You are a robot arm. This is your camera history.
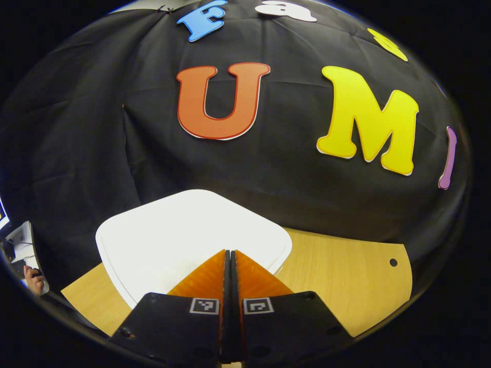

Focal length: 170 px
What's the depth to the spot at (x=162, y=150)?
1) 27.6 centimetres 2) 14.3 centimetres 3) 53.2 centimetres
3
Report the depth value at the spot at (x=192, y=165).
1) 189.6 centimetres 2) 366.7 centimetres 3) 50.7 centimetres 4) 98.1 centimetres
3
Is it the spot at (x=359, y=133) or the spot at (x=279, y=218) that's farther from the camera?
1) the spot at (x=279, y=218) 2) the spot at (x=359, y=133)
1
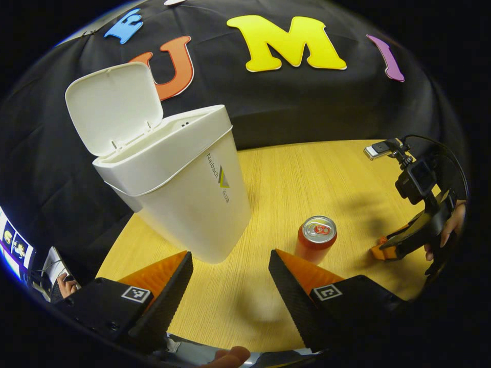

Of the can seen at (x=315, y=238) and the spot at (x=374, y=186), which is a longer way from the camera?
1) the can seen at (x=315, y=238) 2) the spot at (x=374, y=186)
2
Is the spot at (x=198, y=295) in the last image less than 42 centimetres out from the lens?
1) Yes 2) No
1
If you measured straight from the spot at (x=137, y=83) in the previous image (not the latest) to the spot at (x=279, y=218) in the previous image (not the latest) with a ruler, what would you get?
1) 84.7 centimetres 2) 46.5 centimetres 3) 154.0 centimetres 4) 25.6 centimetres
1
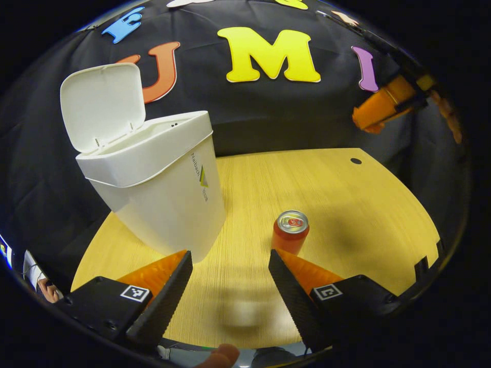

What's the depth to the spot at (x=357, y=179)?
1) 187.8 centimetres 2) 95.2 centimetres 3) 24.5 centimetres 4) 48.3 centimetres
4
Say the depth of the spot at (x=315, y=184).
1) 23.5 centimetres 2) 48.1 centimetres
2
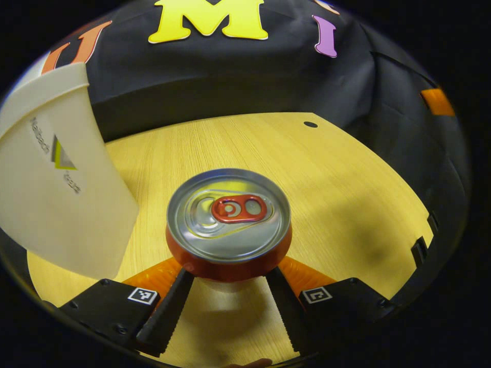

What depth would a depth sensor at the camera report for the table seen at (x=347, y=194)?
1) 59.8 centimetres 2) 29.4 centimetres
2
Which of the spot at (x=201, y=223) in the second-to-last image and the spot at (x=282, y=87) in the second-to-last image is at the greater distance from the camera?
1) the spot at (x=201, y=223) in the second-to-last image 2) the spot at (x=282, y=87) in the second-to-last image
2
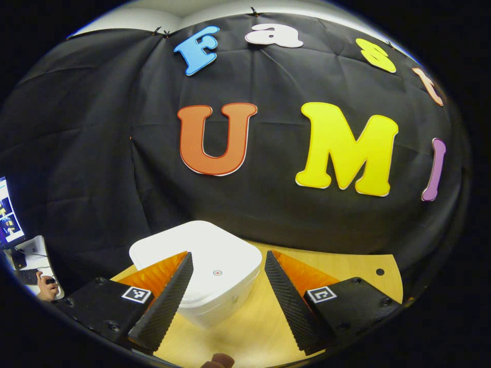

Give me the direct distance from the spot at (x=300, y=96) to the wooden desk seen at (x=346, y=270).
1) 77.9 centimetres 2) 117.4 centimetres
1
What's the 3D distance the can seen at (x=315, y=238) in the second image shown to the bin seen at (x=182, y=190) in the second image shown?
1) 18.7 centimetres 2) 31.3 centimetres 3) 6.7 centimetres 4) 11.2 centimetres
1
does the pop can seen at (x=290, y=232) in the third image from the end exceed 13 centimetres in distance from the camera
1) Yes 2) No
1
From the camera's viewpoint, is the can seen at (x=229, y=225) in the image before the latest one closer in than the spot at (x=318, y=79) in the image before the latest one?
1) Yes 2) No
1
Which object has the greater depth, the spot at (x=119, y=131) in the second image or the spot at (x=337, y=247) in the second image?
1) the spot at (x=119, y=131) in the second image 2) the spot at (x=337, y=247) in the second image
2
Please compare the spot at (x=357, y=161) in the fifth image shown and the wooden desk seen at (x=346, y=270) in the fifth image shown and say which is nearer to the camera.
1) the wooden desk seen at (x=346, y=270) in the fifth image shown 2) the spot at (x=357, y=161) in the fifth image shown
2
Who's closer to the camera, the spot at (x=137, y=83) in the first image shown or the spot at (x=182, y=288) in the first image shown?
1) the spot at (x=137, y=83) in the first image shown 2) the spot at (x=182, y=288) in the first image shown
2
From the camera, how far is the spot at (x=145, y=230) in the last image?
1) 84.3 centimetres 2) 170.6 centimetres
1
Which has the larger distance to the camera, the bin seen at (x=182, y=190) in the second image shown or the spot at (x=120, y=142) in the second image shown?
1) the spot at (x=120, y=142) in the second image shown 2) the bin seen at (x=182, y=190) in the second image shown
1
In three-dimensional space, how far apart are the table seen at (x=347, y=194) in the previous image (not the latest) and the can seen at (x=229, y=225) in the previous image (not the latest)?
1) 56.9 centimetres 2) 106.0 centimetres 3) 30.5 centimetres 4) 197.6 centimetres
3
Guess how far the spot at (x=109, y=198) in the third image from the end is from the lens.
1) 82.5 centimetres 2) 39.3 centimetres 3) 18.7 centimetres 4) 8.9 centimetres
3
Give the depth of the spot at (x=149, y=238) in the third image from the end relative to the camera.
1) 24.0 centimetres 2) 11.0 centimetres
1
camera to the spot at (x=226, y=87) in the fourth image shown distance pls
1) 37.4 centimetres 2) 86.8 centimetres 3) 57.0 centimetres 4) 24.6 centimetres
1
